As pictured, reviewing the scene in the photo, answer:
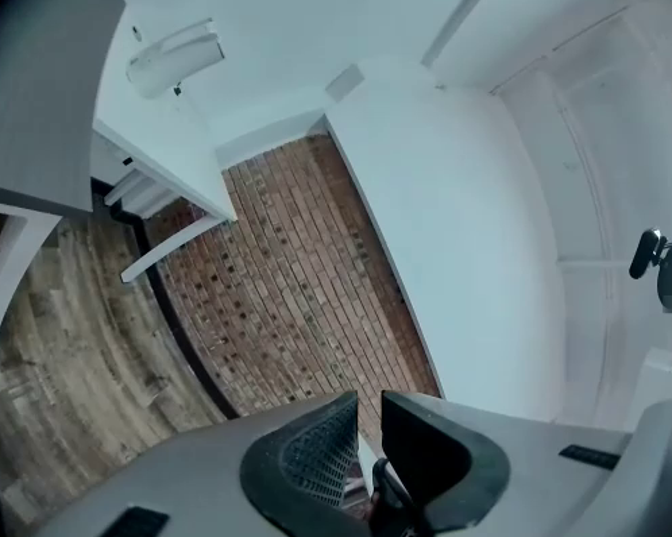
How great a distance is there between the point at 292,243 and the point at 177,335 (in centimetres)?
94.0

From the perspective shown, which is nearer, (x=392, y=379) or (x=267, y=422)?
(x=267, y=422)

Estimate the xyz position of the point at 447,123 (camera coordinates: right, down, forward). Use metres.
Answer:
(0.734, -1.046, 1.162)

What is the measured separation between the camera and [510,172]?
121.8 cm

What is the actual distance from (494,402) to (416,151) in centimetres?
206.8

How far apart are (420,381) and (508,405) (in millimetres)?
1046

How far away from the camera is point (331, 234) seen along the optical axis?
1.223m

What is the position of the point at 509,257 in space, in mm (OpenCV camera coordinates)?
(1278, -120, 1204)

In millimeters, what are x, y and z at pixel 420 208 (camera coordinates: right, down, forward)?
(489, -367, 1131)

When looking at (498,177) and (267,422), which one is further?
(498,177)

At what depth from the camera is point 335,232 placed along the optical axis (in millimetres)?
1226

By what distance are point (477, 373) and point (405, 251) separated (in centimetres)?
108.8

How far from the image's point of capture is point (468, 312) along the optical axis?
3.802ft

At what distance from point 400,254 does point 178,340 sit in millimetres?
1470

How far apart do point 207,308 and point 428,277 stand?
134.1cm

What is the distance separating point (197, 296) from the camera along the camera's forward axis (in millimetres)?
1136

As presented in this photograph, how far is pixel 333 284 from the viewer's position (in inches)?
47.97

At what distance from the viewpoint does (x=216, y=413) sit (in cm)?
104.3

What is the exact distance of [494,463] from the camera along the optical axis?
0.032m

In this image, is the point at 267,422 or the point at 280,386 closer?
the point at 267,422

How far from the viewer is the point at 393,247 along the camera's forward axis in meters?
1.117
